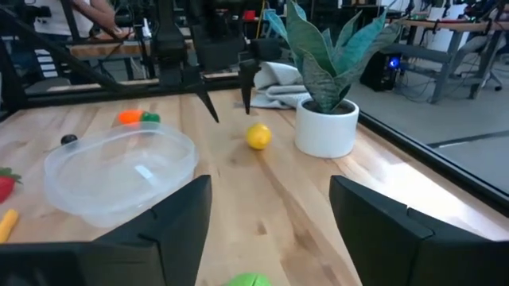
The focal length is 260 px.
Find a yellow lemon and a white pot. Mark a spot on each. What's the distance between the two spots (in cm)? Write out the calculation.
Yellow lemon: pixel (258, 136), depth: about 42.7 cm
White pot: pixel (324, 130), depth: about 39.5 cm
Offset in the image plane: about 9.9 cm
Depth offset = 42.7 - 39.5 = 3.2 cm
Total distance = sqrt(offset in the image plane^2 + depth offset^2) = sqrt(9.9^2 + 3.2^2) = 10.4 cm
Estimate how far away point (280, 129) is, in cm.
50.7
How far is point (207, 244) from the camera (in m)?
0.272
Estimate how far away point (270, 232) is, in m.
0.285
